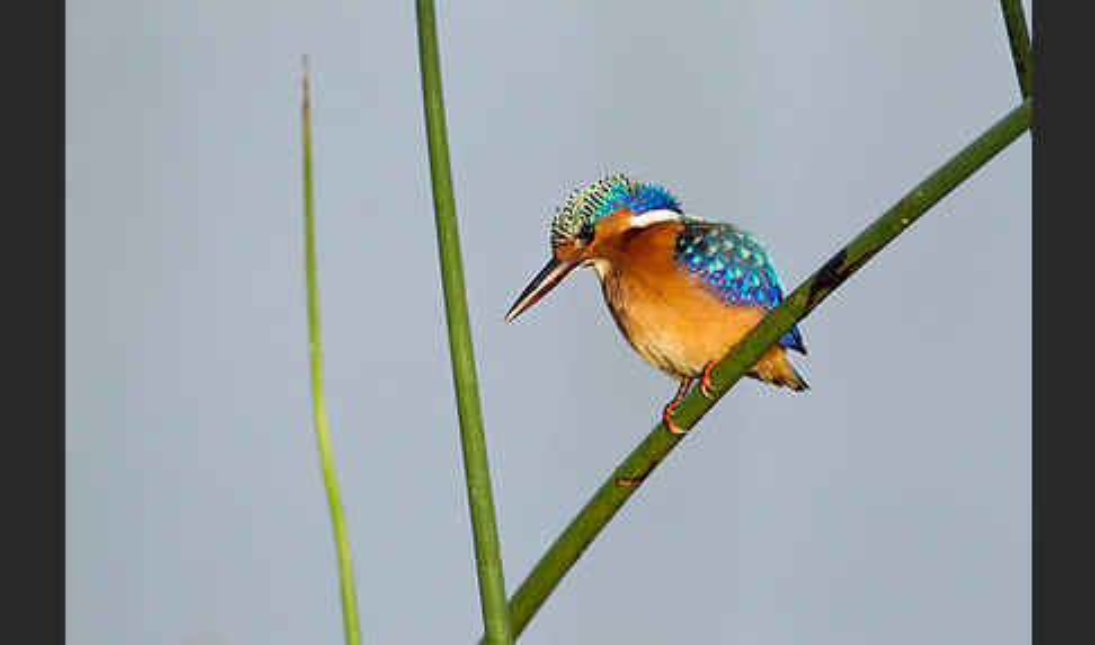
Input: Planning a pinch grasp on the kingfisher: how wide is it in mm? Leave out the unit.
Output: 44
Input: How much distance separates the camera from the kingfisher in mm? Leave out the unit.
Output: 602
